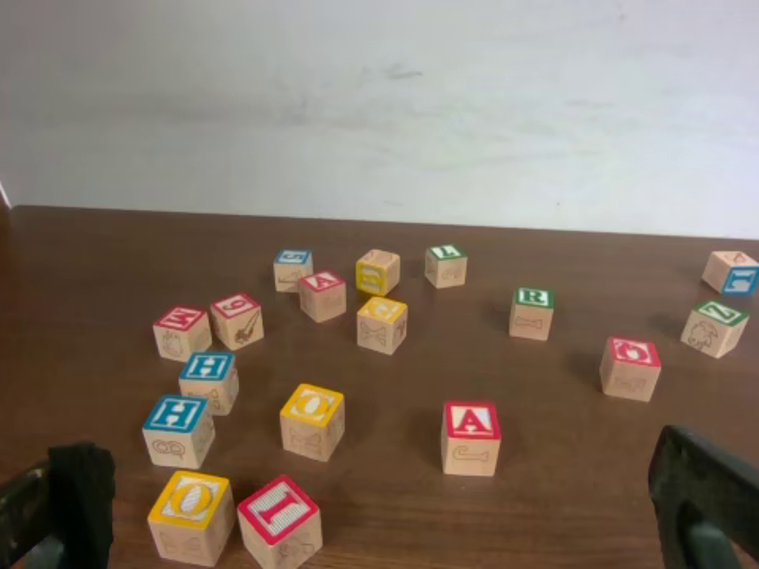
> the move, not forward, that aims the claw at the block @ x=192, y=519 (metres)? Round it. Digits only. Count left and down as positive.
0.08, 0.13
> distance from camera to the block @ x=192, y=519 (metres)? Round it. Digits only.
0.24
